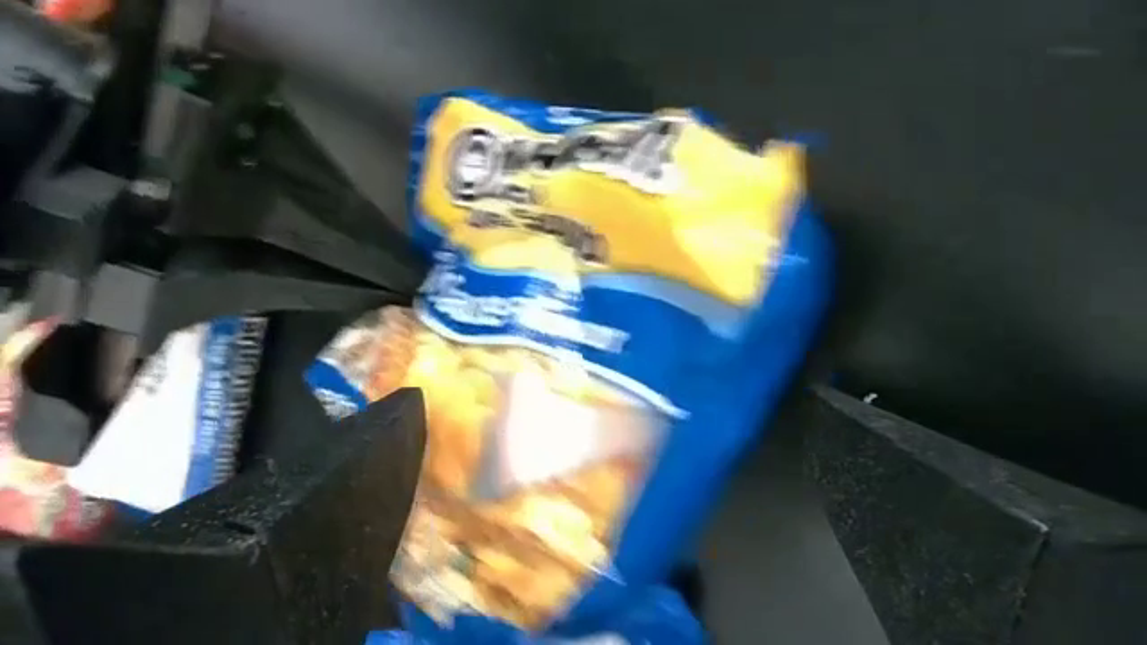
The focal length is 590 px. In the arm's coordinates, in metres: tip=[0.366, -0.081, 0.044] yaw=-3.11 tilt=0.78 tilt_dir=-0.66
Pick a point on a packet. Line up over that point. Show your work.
Packet: at (599, 337)
Going straight down, the gripper lands at: (643, 416)
Gap right in the image ~ -0.008 m
Gap up in the image ~ 0.016 m
Image right, in the arm's axes = (cos(yaw), sin(yaw)) = (cos(-3.11), sin(-3.11)) = (-1.000, -0.032)
Image up, in the arm's axes = (-sin(yaw), cos(yaw)) = (0.032, -1.000)
Move = gap right * image right + gap up * image up = -0.008 * (-1.000, -0.032) + 0.016 * (0.032, -1.000) = (0.009, -0.016) m
Target = tip + move = (0.366, -0.081) + (0.009, -0.016) = (0.375, -0.097) m
Distance to move = sqrt(0.009**2 + (-0.016)**2) = 0.018 m
Lined up before the move (within 0.02 m)? 0.018 < 0.02, so yes
